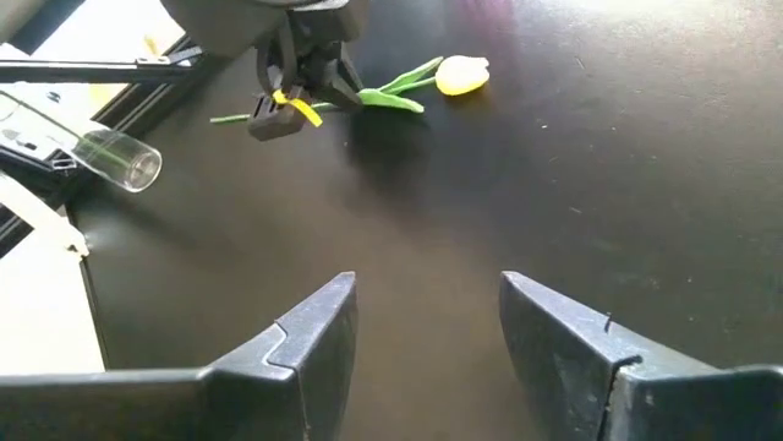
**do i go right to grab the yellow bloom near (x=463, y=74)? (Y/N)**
Y

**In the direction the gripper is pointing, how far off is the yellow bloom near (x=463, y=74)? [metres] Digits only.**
0.298

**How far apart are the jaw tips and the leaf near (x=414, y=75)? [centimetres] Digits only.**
33.6

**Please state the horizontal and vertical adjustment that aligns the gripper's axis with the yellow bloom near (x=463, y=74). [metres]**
0.048 right; 0.054 up

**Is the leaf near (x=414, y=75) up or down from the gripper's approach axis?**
up

